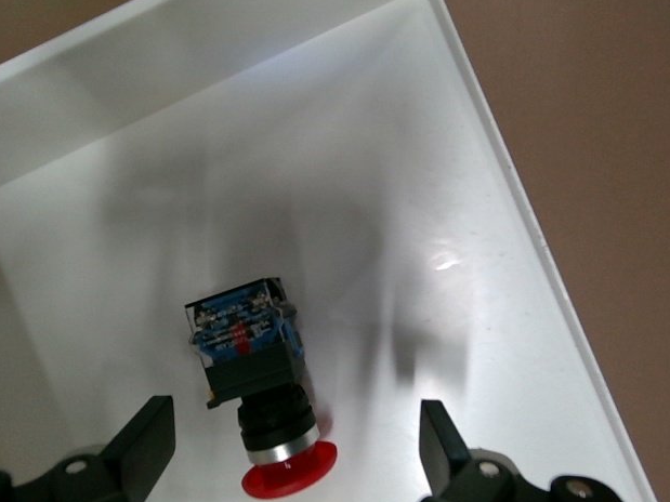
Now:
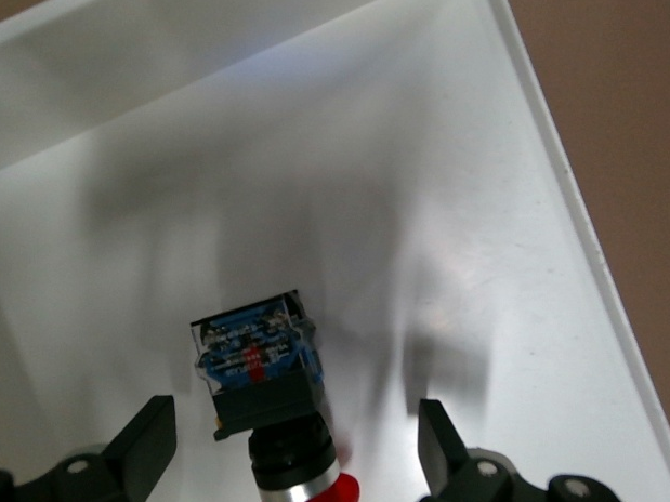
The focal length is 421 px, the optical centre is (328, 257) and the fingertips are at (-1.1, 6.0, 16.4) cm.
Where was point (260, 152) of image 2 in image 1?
[251, 154]
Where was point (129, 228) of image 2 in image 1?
[139, 225]
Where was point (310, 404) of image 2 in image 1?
[290, 374]
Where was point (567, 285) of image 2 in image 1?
[516, 266]
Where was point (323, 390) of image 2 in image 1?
[304, 365]
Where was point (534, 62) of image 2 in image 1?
[477, 73]
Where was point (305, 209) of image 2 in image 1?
[291, 205]
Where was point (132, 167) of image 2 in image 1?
[143, 168]
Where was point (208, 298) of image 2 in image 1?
[203, 285]
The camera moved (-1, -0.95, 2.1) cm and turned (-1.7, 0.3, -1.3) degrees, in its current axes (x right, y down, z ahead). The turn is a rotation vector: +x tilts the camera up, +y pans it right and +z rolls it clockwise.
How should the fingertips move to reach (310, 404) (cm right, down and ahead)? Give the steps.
Match in image 1: (290, 374)
Lens distortion: small
Without the rotation = (290, 374) rotated by (1.7, -0.3, 1.3) degrees = (286, 360)
Disparity in y = 360 − 404 = -44 px
Pixels from centre = 360 − 257 = 103 px
Depth = (focal length × move down − pixels from centre × move ahead) ÷ disparity = (421 × (-0.95) − 103 × 2.1) ÷ (-44) = (-399.95 − 216.3) ÷ (-44) = -616.25 ÷ (-44) = 14.0 cm
Right of the camera = (x − centre x) × depth ÷ focal length = (310 − 328) × 14.0 ÷ 421 = -0.6 cm
Down from the camera = (y − centre y) × depth ÷ focal length = (404 − 257) × 14.0 ÷ 421 = 4.9 cm
Offset = (right, down, depth) − fingertips = (-0.6, 4.9, 14.0) − (-1.1, 6.0, 16.4) = (0.5, -1.1, -2.4) cm
Between the fingers? maybe
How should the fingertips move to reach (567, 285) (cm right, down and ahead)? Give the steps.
Match in image 1: (516, 266)
Lens distortion: small
Without the rotation = (516, 266) rotated by (1.7, -0.3, 1.3) degrees = (513, 258)
Disparity in x = 513 − 567 = -54 px
Pixels from centre = 513 − 328 = 185 px
Depth = (focal length × move right − pixels from centre × move ahead) ÷ disparity = (421 × (-1) − 185 × 2.1) ÷ (-54) = (-421 − 388.5) ÷ (-54) = -809.5 ÷ (-54) = 15.0 cm
Right of the camera = (x − centre x) × depth ÷ focal length = (567 − 328) × 15.0 ÷ 421 = 8.5 cm
Down from the camera = (y − centre y) × depth ÷ focal length = (285 − 257) × 15.0 ÷ 421 = 1.0 cm
Offset = (right, down, depth) − fingertips = (8.5, 1.0, 15.0) − (-1.1, 6.0, 16.4) = (9.6, -5.0, -1.4) cm
Between the fingers? no
